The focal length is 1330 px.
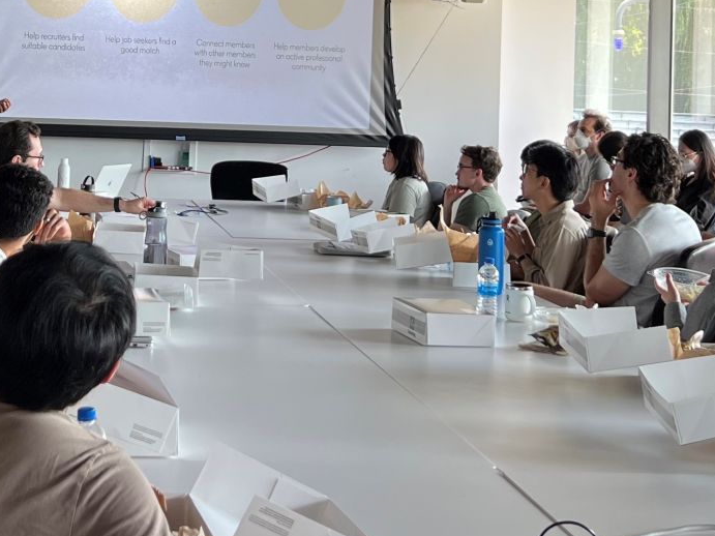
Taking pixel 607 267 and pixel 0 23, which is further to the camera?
pixel 0 23

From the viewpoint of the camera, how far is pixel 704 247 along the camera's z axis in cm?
474

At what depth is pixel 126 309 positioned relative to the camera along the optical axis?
1677 millimetres

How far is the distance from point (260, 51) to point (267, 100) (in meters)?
0.35

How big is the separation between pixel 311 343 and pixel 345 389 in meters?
0.58

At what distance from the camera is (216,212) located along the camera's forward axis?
7318 millimetres

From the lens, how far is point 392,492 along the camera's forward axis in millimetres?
2152

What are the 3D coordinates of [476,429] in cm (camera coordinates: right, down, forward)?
(22, 31, 261)

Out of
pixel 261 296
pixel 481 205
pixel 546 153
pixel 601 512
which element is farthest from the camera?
pixel 481 205

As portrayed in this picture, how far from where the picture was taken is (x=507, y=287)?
13.5ft

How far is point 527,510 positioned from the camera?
209 centimetres

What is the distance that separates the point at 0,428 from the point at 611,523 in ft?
3.19

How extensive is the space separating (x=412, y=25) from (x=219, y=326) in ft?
21.8

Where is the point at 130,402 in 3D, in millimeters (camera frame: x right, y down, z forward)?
(-389, 231, 2257)

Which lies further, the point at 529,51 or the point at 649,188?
the point at 529,51

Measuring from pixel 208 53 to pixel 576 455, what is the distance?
24.0ft

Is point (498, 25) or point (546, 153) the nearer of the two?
point (546, 153)

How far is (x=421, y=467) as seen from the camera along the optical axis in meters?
2.31

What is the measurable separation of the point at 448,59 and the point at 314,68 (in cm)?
108

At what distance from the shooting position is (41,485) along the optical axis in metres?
1.44

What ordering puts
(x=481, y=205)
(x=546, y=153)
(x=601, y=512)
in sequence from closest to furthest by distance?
(x=601, y=512)
(x=546, y=153)
(x=481, y=205)

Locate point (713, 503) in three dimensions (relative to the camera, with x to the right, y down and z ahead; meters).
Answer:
(0.55, 0.37, 2.19)

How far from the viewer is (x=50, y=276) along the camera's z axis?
163 centimetres
